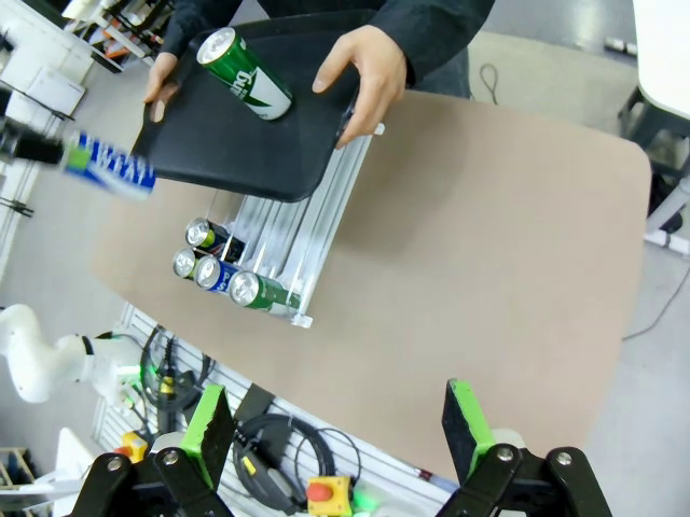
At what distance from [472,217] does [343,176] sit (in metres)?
0.234

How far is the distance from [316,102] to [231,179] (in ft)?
0.475

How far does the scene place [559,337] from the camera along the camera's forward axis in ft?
1.631

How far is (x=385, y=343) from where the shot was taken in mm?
589

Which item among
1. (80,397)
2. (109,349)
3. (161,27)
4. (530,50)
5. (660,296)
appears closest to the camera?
(109,349)

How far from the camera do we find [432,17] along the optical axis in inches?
15.62

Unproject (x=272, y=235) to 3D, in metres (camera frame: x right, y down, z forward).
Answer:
(-0.133, -0.058, 0.700)

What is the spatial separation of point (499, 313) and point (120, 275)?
84.2cm

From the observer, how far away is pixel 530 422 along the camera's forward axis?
48.4cm

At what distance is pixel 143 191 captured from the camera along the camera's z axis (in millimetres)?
437

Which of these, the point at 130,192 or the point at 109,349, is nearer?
the point at 130,192

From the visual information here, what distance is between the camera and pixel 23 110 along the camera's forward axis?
2.771m

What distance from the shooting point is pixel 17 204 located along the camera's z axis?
2978 millimetres

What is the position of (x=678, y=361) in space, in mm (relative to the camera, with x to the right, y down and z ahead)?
(1234, 349, 1046)

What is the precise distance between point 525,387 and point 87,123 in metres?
3.844

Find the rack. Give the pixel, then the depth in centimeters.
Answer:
[295, 254], 67.1 centimeters

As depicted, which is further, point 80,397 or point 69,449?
point 80,397

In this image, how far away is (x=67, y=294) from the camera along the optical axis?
2.401 meters
